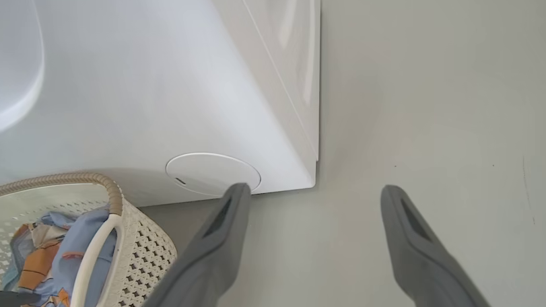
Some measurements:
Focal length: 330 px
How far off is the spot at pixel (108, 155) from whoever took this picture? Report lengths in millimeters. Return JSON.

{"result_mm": 359}

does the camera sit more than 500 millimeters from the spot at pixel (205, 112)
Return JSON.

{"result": false}

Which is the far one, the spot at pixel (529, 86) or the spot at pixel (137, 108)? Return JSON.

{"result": "spot at pixel (529, 86)"}

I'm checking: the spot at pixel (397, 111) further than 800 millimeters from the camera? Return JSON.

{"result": false}

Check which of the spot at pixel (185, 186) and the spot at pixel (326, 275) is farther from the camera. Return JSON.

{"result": "spot at pixel (185, 186)"}

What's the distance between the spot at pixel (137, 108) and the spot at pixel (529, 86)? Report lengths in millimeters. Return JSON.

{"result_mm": 433}

